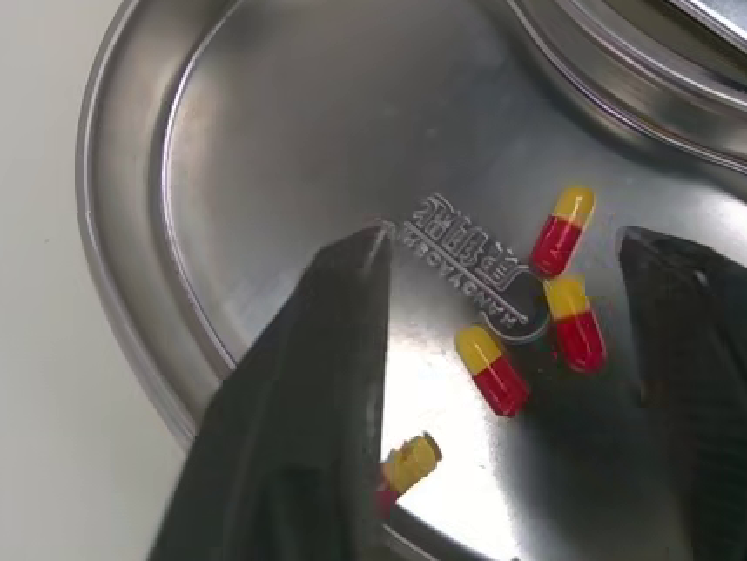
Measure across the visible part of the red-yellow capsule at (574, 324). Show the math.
True span ≈ 1.9 cm
Edges: (559, 277), (590, 371)
Apparent span = √((590 - 559)² + (371 - 277)²) = 99 px
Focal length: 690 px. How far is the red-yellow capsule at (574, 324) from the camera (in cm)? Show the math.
Distance = focal length · true span / apparent span = 690 · 1.9 / 99 = 13.2 cm
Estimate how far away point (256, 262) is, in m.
0.154
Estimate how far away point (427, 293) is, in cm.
14.3
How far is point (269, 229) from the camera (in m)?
0.155
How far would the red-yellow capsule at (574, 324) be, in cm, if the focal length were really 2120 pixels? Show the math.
Distance = focal length · true span / apparent span = 2120 · 1.9 / 99 = 40.7 cm
